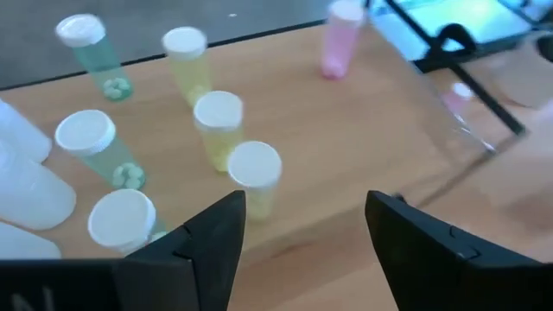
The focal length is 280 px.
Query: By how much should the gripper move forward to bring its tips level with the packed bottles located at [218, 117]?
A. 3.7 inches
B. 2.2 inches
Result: B.
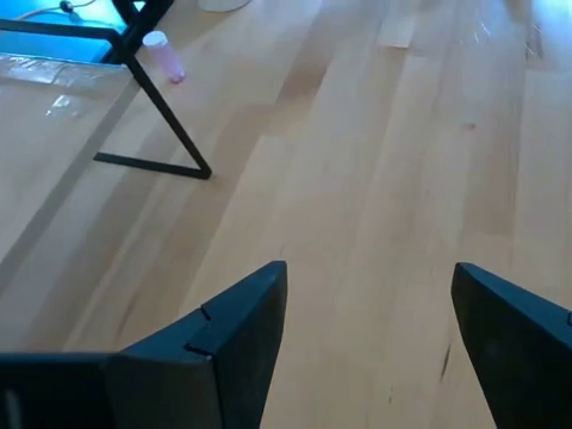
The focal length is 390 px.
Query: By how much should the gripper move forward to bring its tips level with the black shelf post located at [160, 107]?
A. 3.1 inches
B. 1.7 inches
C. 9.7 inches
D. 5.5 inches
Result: C.
